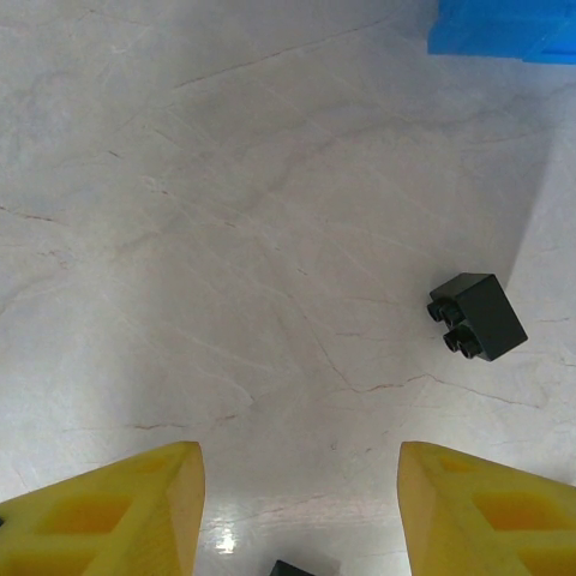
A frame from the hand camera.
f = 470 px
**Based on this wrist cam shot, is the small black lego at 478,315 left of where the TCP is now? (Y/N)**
N

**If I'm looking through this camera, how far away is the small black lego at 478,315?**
About 0.191 meters

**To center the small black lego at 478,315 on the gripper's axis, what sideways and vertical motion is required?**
0.073 meters right and 0.021 meters down

